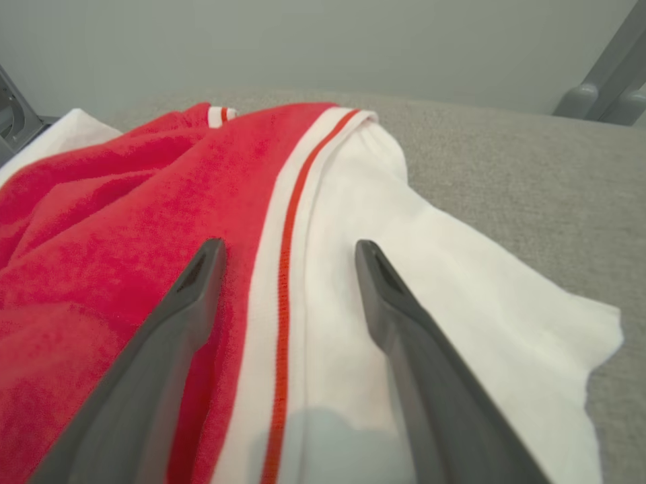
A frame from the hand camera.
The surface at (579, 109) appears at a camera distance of 46.5cm.
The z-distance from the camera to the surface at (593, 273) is 14.4cm.
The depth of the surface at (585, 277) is 14.3cm.
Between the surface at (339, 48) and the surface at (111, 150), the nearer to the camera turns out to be the surface at (111, 150).
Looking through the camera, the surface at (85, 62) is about 48.6cm away.
